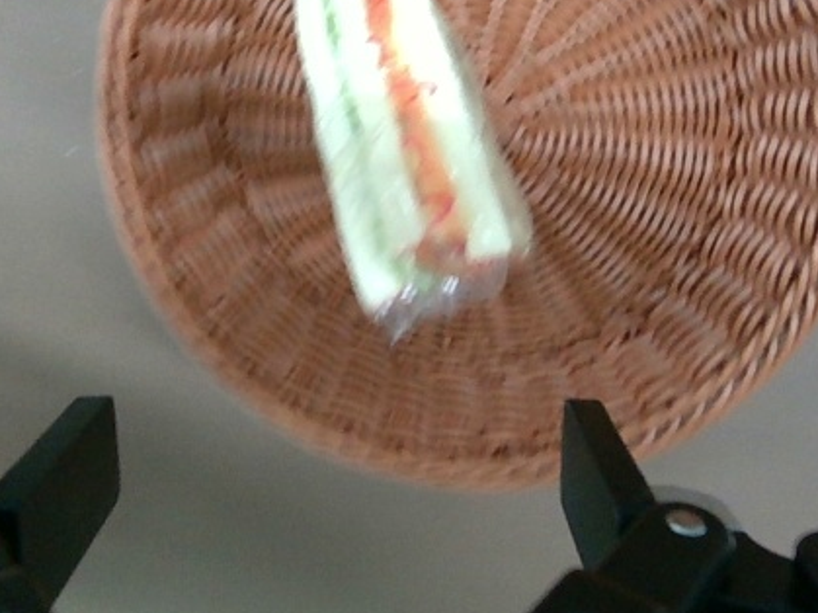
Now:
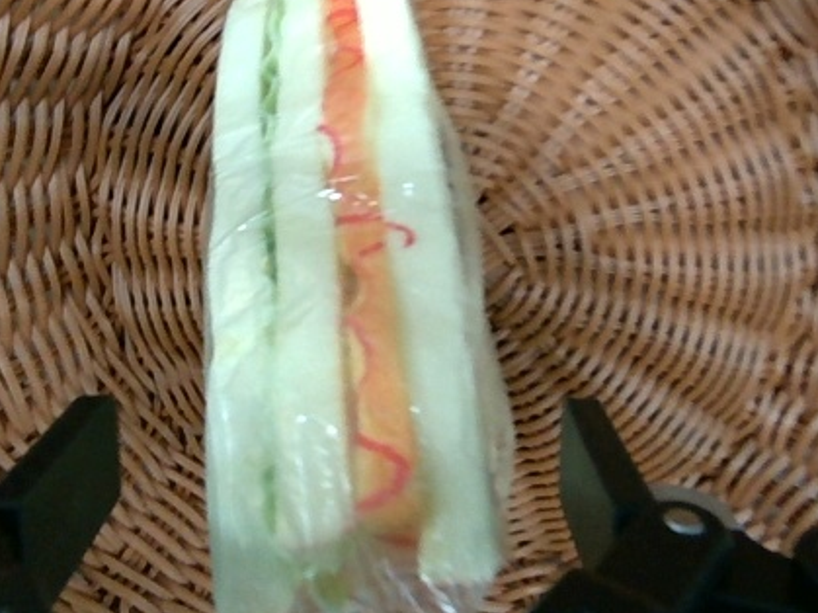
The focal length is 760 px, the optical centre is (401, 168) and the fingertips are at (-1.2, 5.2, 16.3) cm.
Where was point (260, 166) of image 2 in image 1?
[336, 70]
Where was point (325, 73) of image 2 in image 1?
[365, 9]
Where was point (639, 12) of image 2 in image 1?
out of view
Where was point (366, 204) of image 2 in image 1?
[403, 77]
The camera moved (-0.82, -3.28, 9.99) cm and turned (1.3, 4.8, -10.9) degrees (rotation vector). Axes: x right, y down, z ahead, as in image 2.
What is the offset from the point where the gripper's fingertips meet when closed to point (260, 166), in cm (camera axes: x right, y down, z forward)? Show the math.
In image 1: (336, 70)
Lens distortion: small
Without the rotation = (336, 70) rotated by (-1.3, -4.8, 10.9) degrees = (290, 70)
Shift in y = 70 - 166 = -96 px
Pixels from centre = 70 - 168 = -98 px
Depth = (focal length × move down - pixels from centre × move ahead) / shift = (760 × (-3.28) - (-98) × 9.99) / (-96) = (-2492.8 - (-979.02)) / (-96) = -1513.78 / (-96) = 15.8 cm
Right of the camera = (x - centre x) × depth / focal length = (260 - 401) × 15.8 / 760 = -2.9 cm
Down from the camera = (y - centre y) × depth / focal length = (166 - 168) × 15.8 / 760 = 0.0 cm
From the fingertips = (right, down, depth) - fingertips = (-2.9, 0.0, 15.8) - (-1.2, 5.2, 16.3) = (-1.7, -5.2, -0.5) cm
Is that point where the fingertips would close? no
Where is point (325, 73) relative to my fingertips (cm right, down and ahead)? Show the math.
In image 1: (365, 9)
Lens distortion: small
Without the rotation = (365, 9) rotated by (-1.3, -4.8, 10.9) degrees = (331, 16)
Shift in y = 16 - 73 = -57 px
Pixels from centre = 16 - 168 = -152 px
Depth = (focal length × move down - pixels from centre × move ahead) / shift = (760 × (-3.28) - (-152) × 9.99) / (-57) = (-2492.8 - (-1518.48)) / (-57) = -974.32 / (-57) = 17.1 cm
Right of the camera = (x - centre x) × depth / focal length = (325 - 401) × 17.1 / 760 = -1.7 cm
Down from the camera = (y - centre y) × depth / focal length = (73 - 168) × 17.1 / 760 = -2.1 cm
From the fingertips = (right, down, depth) - fingertips = (-1.7, -2.1, 17.1) - (-1.2, 5.2, 16.3) = (-0.5, -7.3, 0.8) cm
Is that point where the fingertips would close? no
